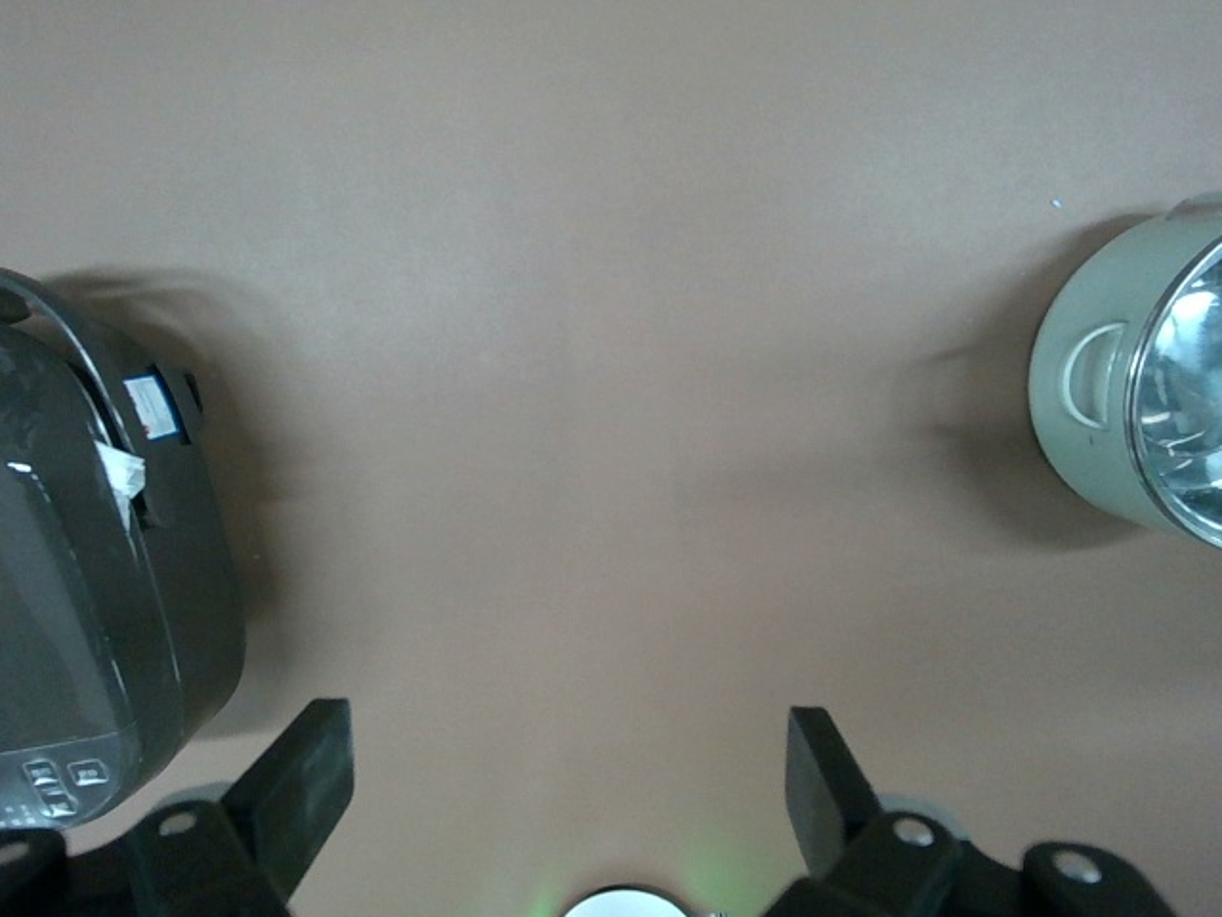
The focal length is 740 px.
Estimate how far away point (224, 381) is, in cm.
61.3
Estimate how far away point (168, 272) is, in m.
0.592
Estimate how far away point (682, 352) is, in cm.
60.8
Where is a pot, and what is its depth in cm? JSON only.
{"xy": [1127, 383], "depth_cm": 47.8}
